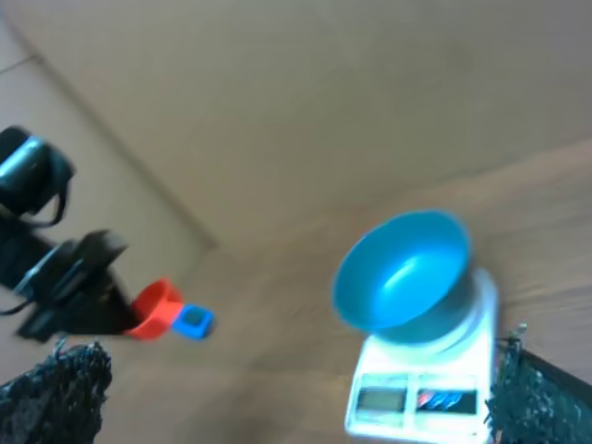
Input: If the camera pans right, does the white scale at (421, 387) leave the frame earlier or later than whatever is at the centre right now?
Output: later
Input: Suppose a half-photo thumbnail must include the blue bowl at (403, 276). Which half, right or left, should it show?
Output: right
